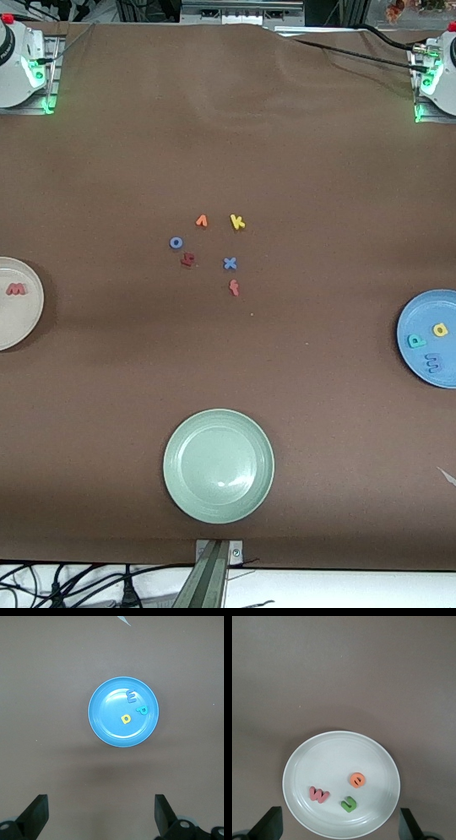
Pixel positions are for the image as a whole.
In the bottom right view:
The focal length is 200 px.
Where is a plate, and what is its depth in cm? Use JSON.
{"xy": [328, 760], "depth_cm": 34.6}
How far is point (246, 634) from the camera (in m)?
0.310
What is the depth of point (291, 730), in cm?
34.2
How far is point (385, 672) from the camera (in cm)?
31.9
